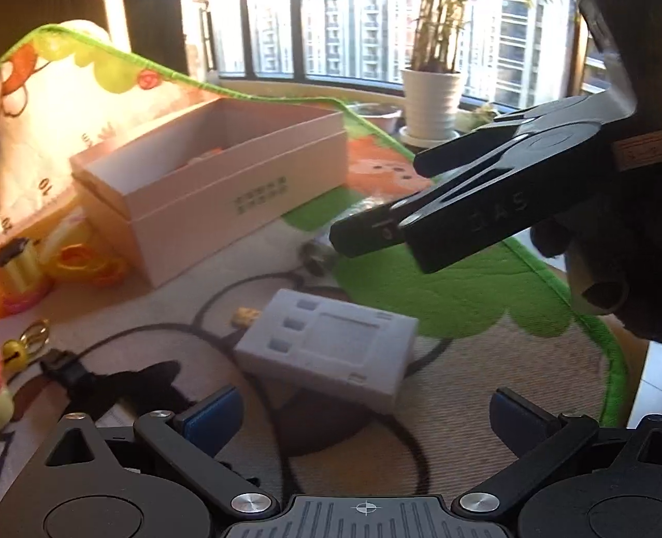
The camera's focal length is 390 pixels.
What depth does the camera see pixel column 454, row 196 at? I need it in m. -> About 0.132 meters
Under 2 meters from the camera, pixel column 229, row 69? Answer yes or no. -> No
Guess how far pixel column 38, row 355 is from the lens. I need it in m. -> About 0.196 meters
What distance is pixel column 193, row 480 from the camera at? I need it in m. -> About 0.065 meters
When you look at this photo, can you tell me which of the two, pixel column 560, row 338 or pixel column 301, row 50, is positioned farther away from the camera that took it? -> Pixel column 301, row 50
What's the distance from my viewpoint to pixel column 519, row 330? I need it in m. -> About 0.193 meters
